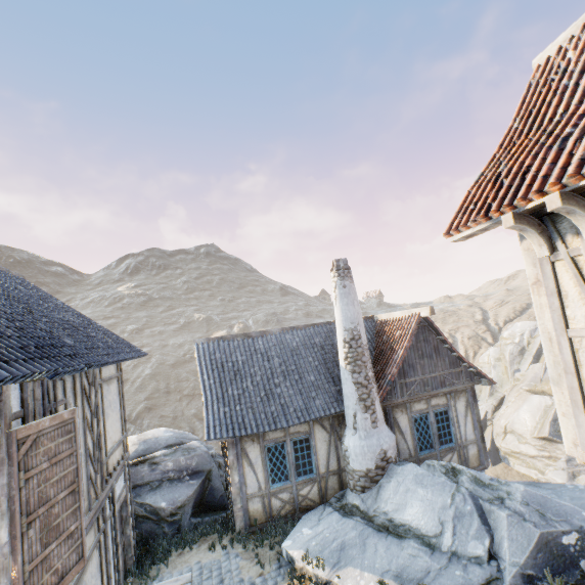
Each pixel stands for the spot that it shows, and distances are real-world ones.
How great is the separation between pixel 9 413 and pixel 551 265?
21.8ft

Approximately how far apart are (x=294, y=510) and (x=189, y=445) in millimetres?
4276

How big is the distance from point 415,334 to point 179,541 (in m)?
10.1

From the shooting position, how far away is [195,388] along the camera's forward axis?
139ft

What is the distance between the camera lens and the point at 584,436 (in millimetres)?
3696

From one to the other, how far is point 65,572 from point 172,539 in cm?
684

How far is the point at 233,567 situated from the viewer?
8.61 meters

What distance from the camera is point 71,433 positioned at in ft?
15.5

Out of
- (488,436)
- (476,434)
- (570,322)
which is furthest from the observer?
(488,436)

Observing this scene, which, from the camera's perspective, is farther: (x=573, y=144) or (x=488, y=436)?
(x=488, y=436)

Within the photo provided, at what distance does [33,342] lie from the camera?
432 centimetres

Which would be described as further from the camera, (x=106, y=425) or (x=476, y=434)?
(x=476, y=434)

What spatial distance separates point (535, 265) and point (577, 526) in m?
6.74

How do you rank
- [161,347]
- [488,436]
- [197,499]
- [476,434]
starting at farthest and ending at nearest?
[161,347]
[488,436]
[476,434]
[197,499]

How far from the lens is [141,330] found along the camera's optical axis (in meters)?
62.6

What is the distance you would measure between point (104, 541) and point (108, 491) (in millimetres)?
926

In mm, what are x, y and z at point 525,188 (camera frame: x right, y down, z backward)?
(2591, -1151, -3658)

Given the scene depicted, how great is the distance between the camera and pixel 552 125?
4.09m

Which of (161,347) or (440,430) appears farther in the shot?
(161,347)

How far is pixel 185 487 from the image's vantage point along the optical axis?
35.9ft

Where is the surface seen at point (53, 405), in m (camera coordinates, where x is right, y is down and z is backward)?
(-3.75, 1.78, -5.12)

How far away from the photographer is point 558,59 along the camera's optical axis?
5070mm

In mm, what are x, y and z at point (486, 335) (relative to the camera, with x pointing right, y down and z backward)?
(27759, 6283, -46873)
